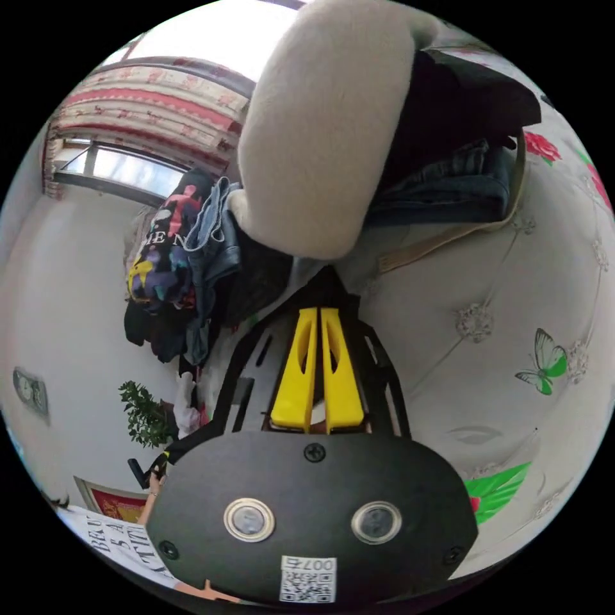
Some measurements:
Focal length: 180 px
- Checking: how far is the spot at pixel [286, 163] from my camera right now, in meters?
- Roughly 0.097 meters.
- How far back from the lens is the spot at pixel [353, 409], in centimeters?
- Roughly 6.1 centimeters.
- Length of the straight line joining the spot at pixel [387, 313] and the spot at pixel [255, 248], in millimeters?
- Roughly 219 millimeters.
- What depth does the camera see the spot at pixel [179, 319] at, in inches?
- Roughly 13.6 inches.
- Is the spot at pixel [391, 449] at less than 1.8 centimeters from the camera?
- Nope.
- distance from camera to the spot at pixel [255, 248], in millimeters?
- Roughly 270 millimeters.
